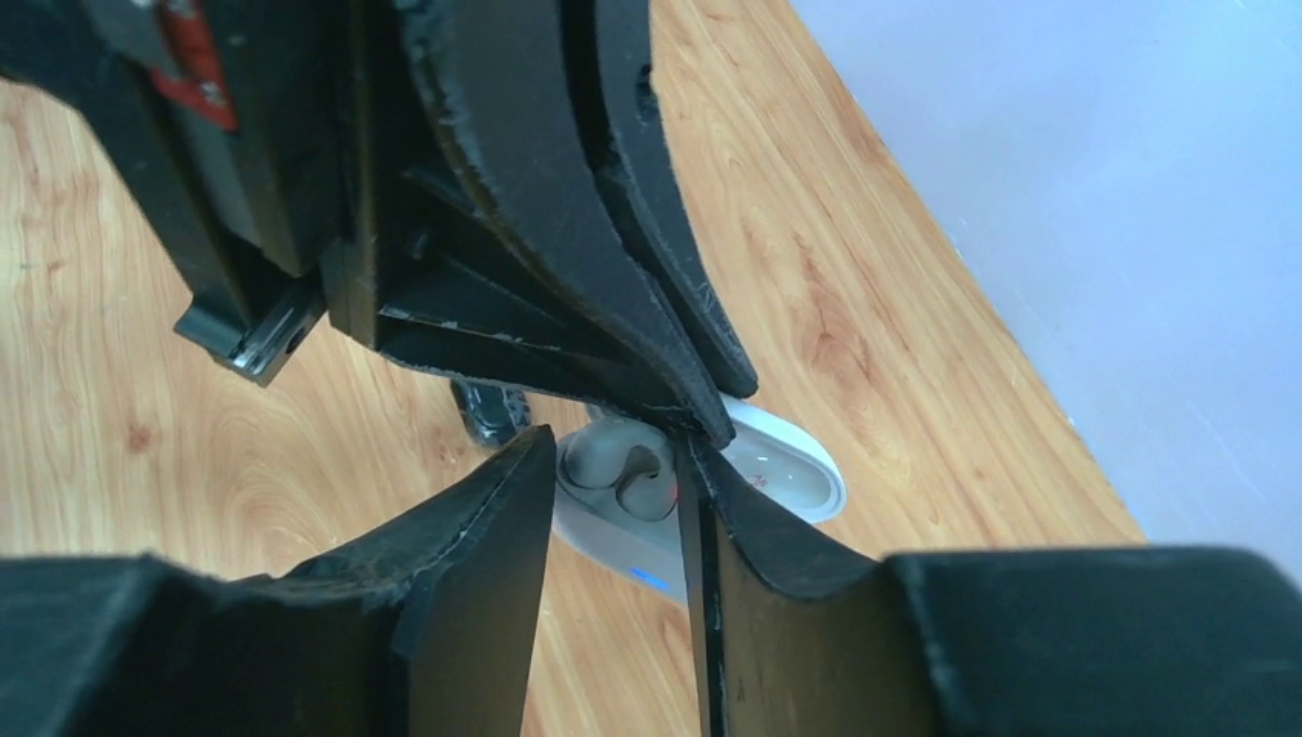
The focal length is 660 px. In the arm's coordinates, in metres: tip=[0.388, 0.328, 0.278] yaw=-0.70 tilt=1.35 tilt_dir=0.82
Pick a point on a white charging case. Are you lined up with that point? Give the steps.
White charging case: pixel (774, 452)
Where the gripper would land if lowered straight down: (618, 444)
Gap right in the image ≈ 0.034 m
Gap up in the image ≈ -0.003 m
Image right, in the arm's axes = (cos(yaw), sin(yaw)) = (cos(-0.70), sin(-0.70)) = (0.765, -0.644)
Image up, in the arm's axes = (-sin(yaw), cos(yaw)) = (0.644, 0.765)
Move = gap right × image right + gap up × image up = 0.034 × (0.765, -0.644) + (-0.003) × (0.644, 0.765) = (0.024, -0.024) m
New position = tip + move = (0.388, 0.328) + (0.024, -0.024) = (0.412, 0.304) m
Distance to move = √(0.024² + (-0.024)²) = 0.034 m
Lined up (within 0.02 m)? 0.034 ≥ 0.02, so no
